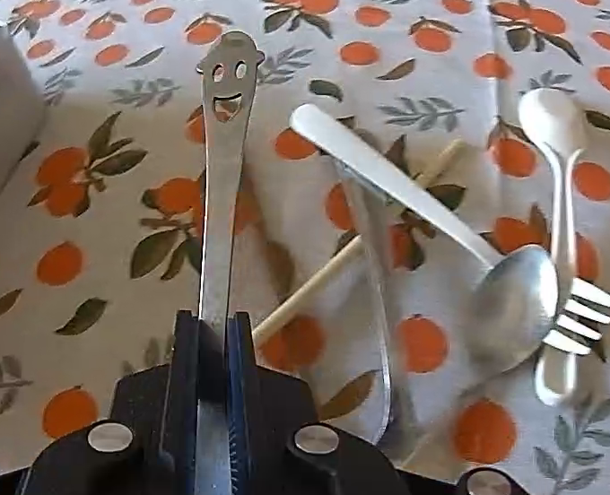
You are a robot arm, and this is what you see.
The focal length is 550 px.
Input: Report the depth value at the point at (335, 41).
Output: Maybe 0.281 metres.
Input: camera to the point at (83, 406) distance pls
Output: Estimated at 0.174 metres.
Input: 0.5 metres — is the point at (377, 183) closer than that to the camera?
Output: Yes
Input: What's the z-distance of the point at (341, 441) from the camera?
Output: Looks like 0.083 metres.
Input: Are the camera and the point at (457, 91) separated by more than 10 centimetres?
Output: Yes
